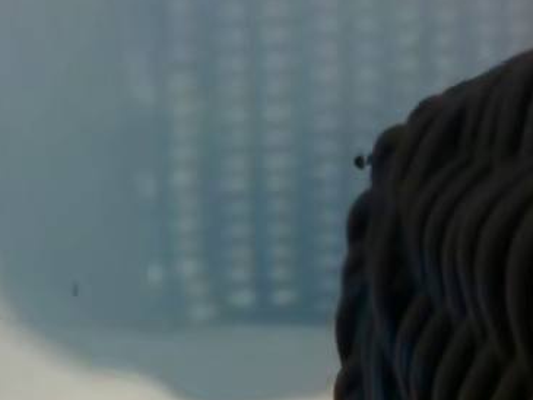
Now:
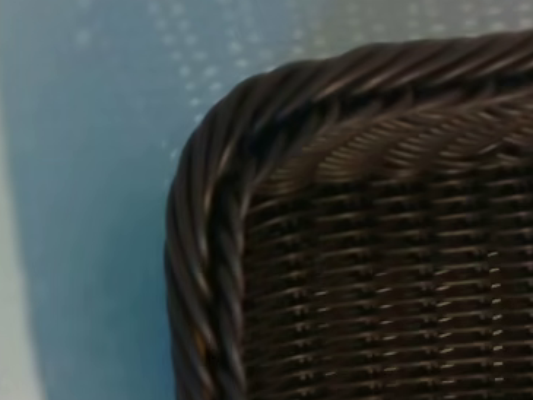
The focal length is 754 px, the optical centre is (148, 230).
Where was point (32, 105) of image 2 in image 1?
out of view
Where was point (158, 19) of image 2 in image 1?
out of view
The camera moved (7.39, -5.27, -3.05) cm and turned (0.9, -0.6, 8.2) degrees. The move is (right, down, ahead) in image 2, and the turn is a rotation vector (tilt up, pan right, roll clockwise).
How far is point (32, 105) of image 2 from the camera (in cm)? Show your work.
In image 1: out of view, so can't triangulate
Depth by eye ≈ 20.5 cm
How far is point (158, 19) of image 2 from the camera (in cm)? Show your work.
In image 1: out of view, so can't triangulate
Depth by eye ≈ 20.8 cm
